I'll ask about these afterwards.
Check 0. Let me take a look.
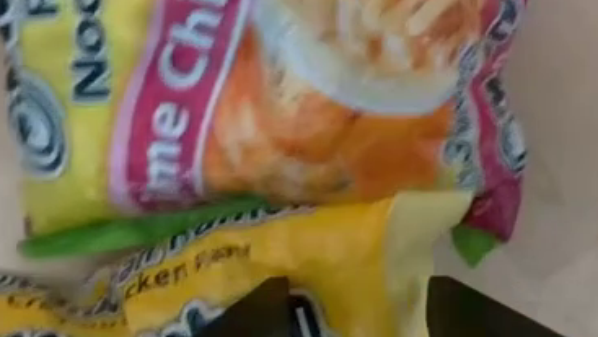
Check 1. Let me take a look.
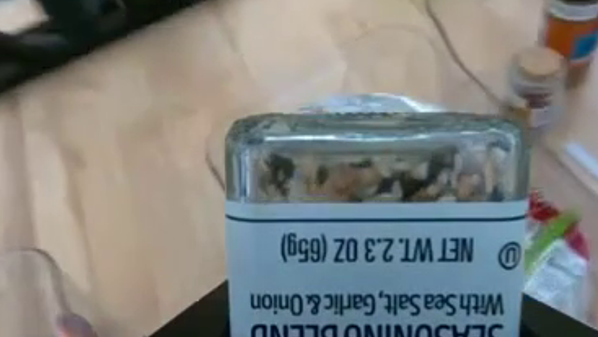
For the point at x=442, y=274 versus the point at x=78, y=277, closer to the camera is the point at x=442, y=274.
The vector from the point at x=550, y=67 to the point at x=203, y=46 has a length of 34.6 centimeters.
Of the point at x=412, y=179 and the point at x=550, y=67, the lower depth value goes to the point at x=412, y=179.
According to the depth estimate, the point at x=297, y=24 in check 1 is 55.8 centimeters from the camera.
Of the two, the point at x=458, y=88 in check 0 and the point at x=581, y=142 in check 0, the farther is the point at x=581, y=142 in check 0.
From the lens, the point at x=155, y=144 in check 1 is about 50.7 centimeters away.
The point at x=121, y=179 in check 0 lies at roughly 10.5 centimeters from the camera.
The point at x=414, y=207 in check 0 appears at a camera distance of 9.4 centimeters.
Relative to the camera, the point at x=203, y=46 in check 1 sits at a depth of 57.2 centimeters.
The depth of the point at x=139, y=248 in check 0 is 12.1 centimeters.
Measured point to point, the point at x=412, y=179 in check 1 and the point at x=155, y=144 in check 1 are 46.2 centimeters apart.
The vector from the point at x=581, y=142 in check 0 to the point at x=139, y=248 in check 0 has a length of 10.7 centimeters.
